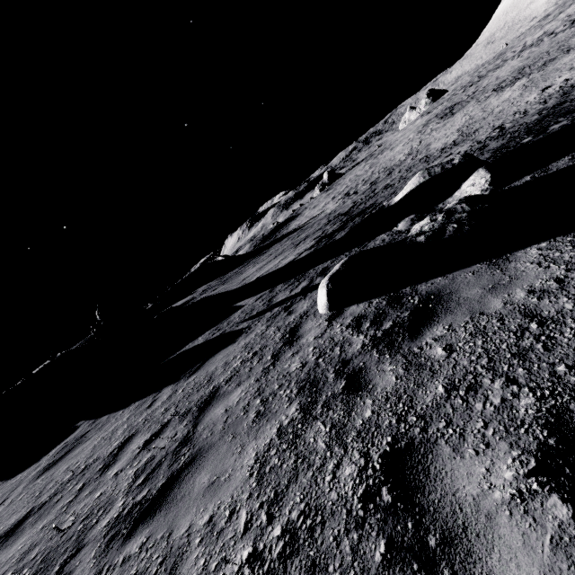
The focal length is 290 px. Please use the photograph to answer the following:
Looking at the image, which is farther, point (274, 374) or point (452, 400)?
point (274, 374)

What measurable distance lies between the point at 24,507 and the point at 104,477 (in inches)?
101

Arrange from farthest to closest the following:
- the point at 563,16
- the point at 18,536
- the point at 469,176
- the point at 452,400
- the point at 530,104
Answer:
1. the point at 563,16
2. the point at 530,104
3. the point at 469,176
4. the point at 18,536
5. the point at 452,400

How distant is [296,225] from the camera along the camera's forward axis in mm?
60219

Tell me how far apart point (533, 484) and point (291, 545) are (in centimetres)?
169

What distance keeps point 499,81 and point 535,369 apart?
53621 mm

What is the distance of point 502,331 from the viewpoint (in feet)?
9.57

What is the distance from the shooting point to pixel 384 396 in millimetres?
3016

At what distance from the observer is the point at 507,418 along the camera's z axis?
213cm

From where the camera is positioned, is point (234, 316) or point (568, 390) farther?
point (234, 316)

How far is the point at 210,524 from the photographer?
279 cm

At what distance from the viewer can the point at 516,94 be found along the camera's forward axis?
81.0 ft

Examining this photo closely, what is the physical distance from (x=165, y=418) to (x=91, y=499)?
1.60 metres

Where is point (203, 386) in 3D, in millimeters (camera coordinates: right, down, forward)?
(-1823, 2154, 6238)

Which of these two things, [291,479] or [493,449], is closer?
[493,449]

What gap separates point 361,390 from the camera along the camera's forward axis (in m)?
3.30

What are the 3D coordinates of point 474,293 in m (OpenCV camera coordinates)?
(2.45, 0.08, 3.76)

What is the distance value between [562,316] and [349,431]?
2.26 metres

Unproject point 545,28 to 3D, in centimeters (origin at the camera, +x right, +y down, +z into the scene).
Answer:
(5051, -5068, 5622)

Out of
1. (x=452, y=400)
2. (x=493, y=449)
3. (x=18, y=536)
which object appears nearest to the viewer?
(x=493, y=449)

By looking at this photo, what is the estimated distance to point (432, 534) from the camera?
1.76 metres

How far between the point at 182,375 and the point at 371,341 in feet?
18.8

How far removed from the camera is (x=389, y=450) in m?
2.43
